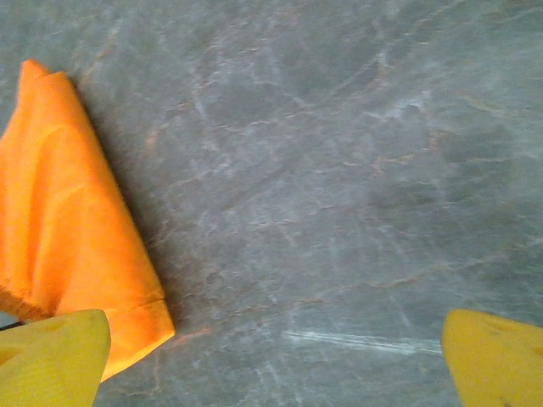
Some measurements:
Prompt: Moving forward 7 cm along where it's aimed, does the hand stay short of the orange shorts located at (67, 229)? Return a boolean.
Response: True

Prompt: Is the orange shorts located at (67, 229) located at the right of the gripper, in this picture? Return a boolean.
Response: False

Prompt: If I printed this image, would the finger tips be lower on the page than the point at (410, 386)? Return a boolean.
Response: False

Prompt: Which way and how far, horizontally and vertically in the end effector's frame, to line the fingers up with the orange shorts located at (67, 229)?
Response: Left: 18.1 cm, down: 7.5 cm

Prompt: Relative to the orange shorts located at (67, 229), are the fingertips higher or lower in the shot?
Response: Lower

